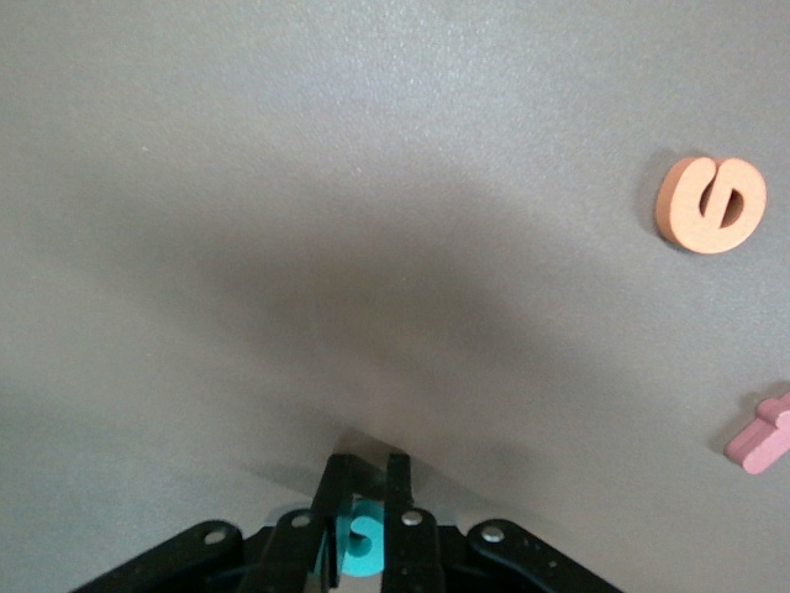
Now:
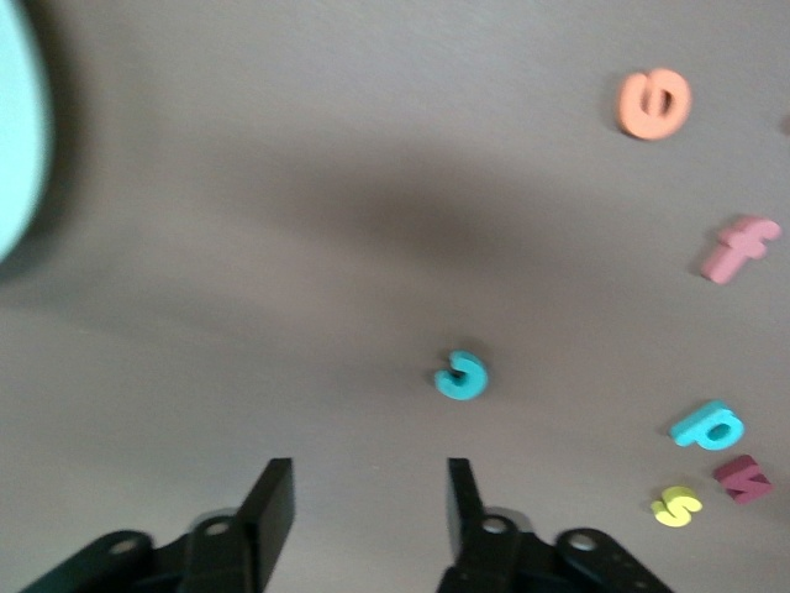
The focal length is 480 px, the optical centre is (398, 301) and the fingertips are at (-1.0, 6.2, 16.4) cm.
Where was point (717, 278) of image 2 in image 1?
[748, 464]
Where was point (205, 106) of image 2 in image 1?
out of view
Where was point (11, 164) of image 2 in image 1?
out of view
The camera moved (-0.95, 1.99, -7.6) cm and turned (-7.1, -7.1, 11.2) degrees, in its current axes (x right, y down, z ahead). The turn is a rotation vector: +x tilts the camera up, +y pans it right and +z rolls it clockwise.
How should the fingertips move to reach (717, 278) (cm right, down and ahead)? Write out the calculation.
Same point in image 1: (748, 464)
Lens distortion: small
Corrected for the turn = (748, 464) rotated by (7.1, 7.1, -11.2) degrees = (859, 333)
Parallax in x = 859 − 717 = 142 px
Pixels from centre = 859 − 398 = 461 px
Depth = (focal length × move right − pixels from centre × move ahead) ÷ parallax = (480 × (-0.95) − 461 × (-7.6)) ÷ 142 = (-456 − (-3503.6)) ÷ 142 = 3047.6 ÷ 142 = 21.5 cm
Right of the camera ≈ 14.5 cm
Down from the camera ≈ -1.1 cm
Offset = (right, down, depth) − fingertips = (14.5, -1.1, 21.5) − (-1.0, 6.2, 16.4) = (15.5, -7.3, 5.1) cm
Is that point where the fingertips would close? no
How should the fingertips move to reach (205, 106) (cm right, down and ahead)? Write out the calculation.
Same point in image 1: out of view, so can't triangulate
Depth ≈ 19.8 cm
Right of the camera = (x − centre x) × depth ÷ focal length = (205 − 398) × 19.8 ÷ 480 = -8.0 cm
Down from the camera = (y − centre y) × depth ÷ focal length = (106 − 301) × 19.8 ÷ 480 = -8.0 cm
Offset = (right, down, depth) − fingertips = (-8.0, -8.0, 19.8) − (-1.0, 6.2, 16.4) = (-7.0, -14.2, 3.4) cm
Is that point where the fingertips would close? no
